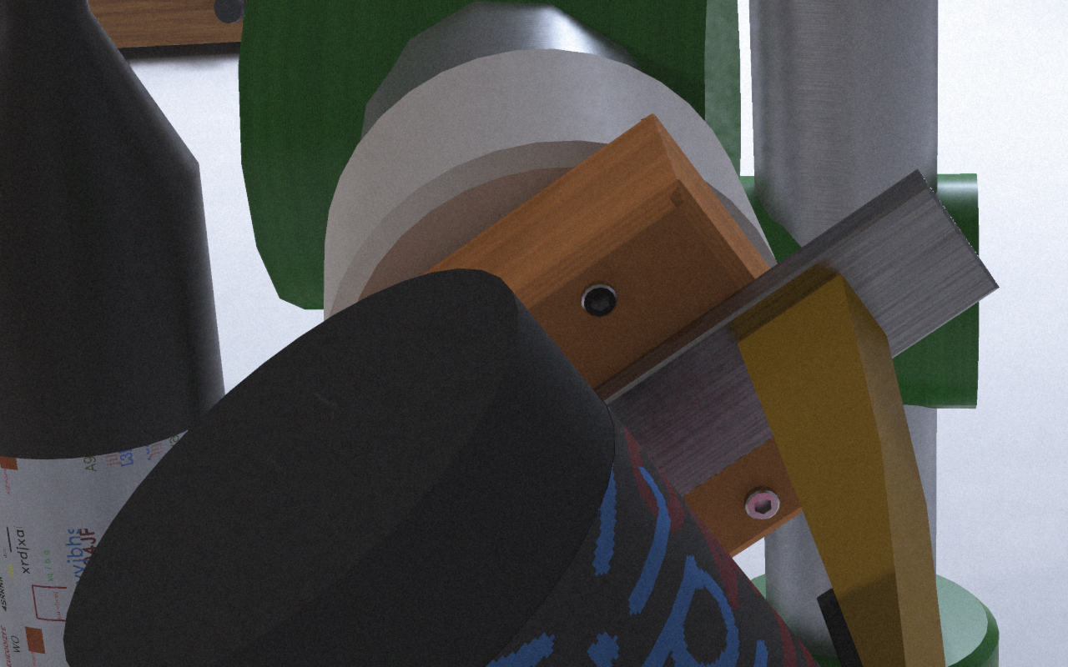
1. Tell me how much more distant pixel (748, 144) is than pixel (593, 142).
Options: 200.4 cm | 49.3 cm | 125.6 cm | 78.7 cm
125.6 cm
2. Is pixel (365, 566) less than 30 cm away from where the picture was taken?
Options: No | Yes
Yes
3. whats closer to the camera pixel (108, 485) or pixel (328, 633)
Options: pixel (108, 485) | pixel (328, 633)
pixel (328, 633)
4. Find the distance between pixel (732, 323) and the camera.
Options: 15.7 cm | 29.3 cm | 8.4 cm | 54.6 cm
29.3 cm
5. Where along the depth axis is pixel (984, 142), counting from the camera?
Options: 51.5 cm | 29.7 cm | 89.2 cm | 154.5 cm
154.5 cm
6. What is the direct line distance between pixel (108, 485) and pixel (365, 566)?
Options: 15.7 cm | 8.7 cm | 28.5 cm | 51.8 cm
51.8 cm
